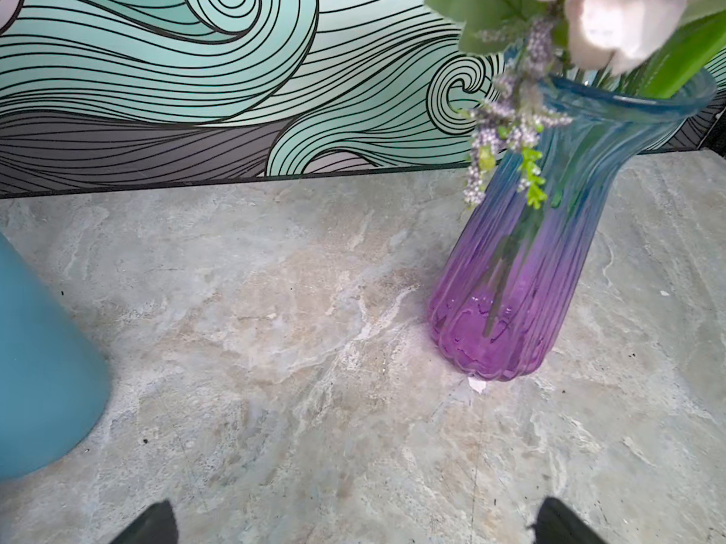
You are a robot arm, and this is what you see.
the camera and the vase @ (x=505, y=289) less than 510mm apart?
Yes.
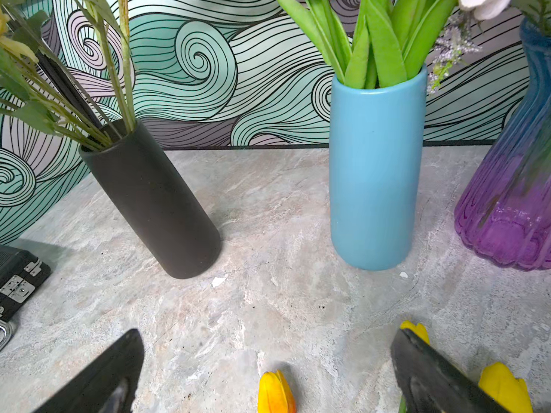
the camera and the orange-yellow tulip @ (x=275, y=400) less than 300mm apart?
Yes.
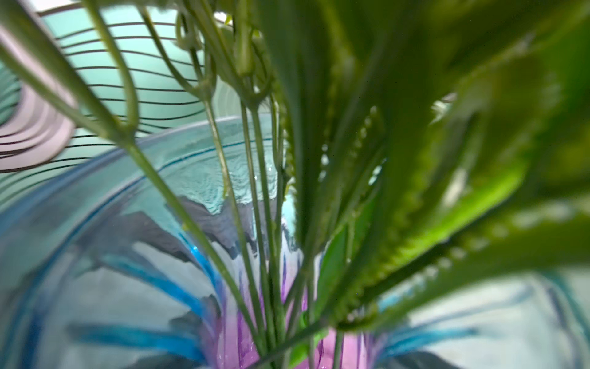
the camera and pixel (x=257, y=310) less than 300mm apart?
Yes.
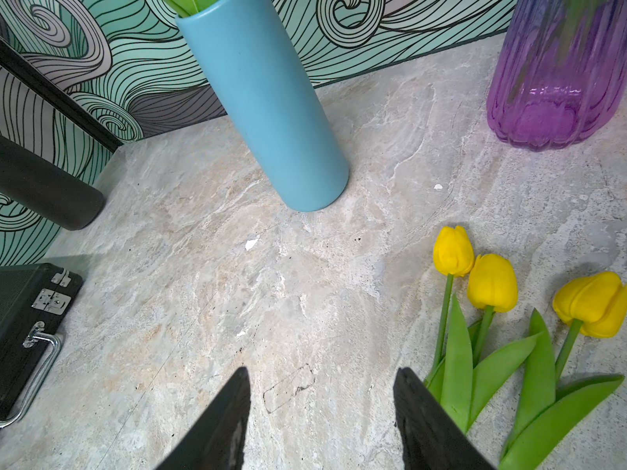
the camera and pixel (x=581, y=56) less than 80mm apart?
No.
